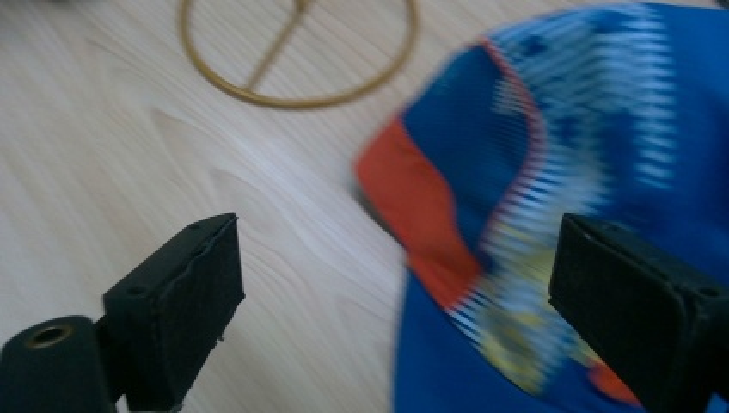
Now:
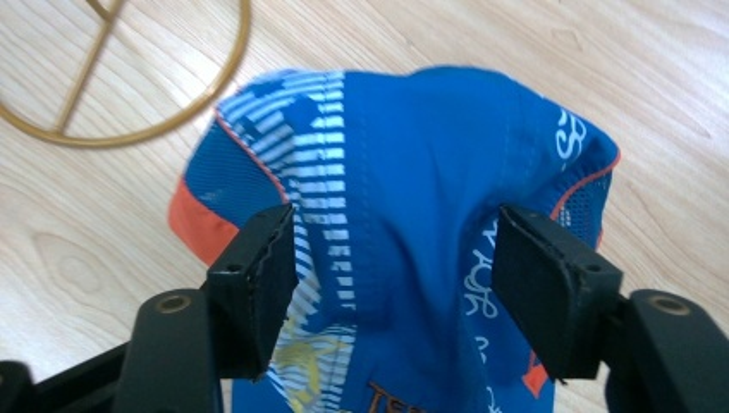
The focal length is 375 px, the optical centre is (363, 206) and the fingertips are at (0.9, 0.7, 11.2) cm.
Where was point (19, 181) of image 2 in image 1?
[208, 126]
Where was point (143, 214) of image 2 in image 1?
[316, 168]
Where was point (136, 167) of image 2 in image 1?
[313, 129]
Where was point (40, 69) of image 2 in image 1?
[237, 43]
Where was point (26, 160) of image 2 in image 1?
[216, 111]
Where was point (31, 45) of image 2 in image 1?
[232, 24]
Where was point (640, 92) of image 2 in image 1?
out of view
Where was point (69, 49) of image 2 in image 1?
[263, 30]
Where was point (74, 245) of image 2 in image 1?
[250, 186]
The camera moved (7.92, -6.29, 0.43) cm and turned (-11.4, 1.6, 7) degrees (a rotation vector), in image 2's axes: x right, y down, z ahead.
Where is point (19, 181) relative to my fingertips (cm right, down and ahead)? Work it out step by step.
Match in image 1: (208, 126)
Lens distortion: small
Corrected for the turn = (208, 126) rotated by (11.4, -1.6, -7) degrees = (172, 64)
Disparity in x = 172 - 19 = 153 px
Pixels from centre = 172 - 363 = -191 px
Depth = (focal length · move right - pixels from centre · move ahead) / disparity = (375 · 7.92 - (-191) · 0.43) / 153 = (2970 - (-82.13)) / 153 = 3052.13 / 153 = 19.9 cm
Right of the camera = (x - centre x) · depth / focal length = (19 - 363) · 19.9 / 375 = -18.3 cm
Down from the camera = (y - centre y) · depth / focal length = (181 - 206) · 19.9 / 375 = -1.3 cm
From the fingertips = (right, down, depth) - fingertips = (-18.3, -1.3, 19.9) - (0.9, 0.7, 11.2) = (-19.2, -2.0, 8.7) cm
Between the fingers? no
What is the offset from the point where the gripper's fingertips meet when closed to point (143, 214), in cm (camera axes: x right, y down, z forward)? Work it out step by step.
Match in image 1: (316, 168)
Lens distortion: small
Corrected for the turn = (316, 168) rotated by (11.4, -1.6, -7) degrees = (294, 97)
Disparity in x = 294 - 143 = 151 px
Pixels from centre = 294 - 363 = -69 px
Depth = (focal length · move right - pixels from centre · move ahead) / disparity = (375 · 7.92 - (-69) · 0.43) / 151 = (2970 - (-29.67)) / 151 = 2999.67 / 151 = 19.9 cm
Right of the camera = (x - centre x) · depth / focal length = (143 - 363) · 19.9 / 375 = -11.7 cm
Down from the camera = (y - centre y) · depth / focal length = (214 - 206) · 19.9 / 375 = 0.4 cm
From the fingertips = (right, down, depth) - fingertips = (-11.7, 0.4, 19.9) - (0.9, 0.7, 11.2) = (-12.6, -0.3, 8.7) cm
Between the fingers? no
